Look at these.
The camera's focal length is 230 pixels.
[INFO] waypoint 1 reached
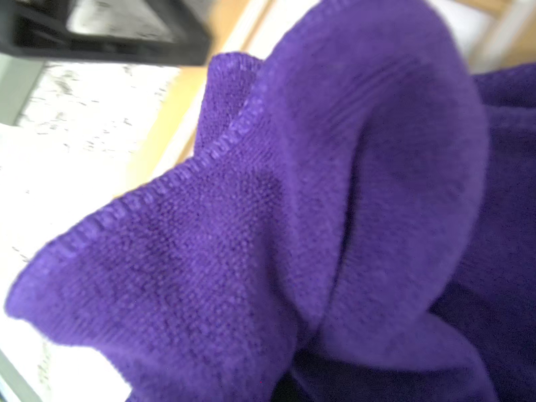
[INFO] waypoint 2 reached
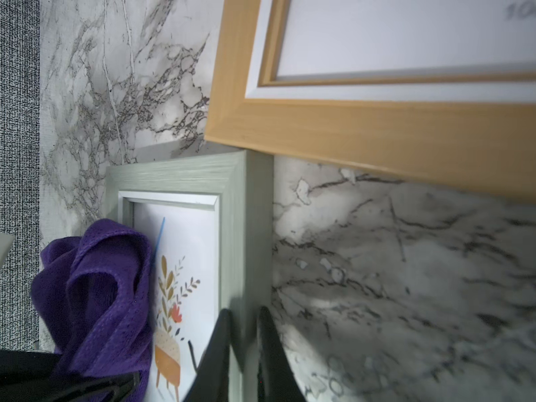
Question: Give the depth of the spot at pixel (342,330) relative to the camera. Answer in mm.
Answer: The spot at pixel (342,330) is at a depth of 83 mm.

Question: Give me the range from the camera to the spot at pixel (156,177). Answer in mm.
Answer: The spot at pixel (156,177) sits 124 mm from the camera.

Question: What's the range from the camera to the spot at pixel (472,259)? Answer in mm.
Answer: From where the picture was taken, the spot at pixel (472,259) is about 64 mm away.

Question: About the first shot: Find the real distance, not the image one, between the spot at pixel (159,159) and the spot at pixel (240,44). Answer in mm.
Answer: The distance of the spot at pixel (159,159) from the spot at pixel (240,44) is about 77 mm.

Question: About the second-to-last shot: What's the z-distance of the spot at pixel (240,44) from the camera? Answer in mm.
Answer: From where the picture was taken, the spot at pixel (240,44) is about 125 mm away.

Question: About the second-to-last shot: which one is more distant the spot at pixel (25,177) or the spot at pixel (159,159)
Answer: As for the spot at pixel (25,177) and the spot at pixel (159,159), the farther away is the spot at pixel (25,177).

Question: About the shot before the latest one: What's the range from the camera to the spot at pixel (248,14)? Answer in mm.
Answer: Judging by eye, the spot at pixel (248,14) is 123 mm from the camera.

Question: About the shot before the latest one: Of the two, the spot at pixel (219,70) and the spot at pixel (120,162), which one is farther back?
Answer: When the spot at pixel (219,70) and the spot at pixel (120,162) are compared by camera distance, the farther is the spot at pixel (120,162).

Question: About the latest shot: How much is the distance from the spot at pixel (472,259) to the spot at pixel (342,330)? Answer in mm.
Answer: The straight-line distance between the spot at pixel (472,259) and the spot at pixel (342,330) is 44 mm.

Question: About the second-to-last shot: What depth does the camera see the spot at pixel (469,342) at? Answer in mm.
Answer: From where the picture was taken, the spot at pixel (469,342) is about 84 mm away.

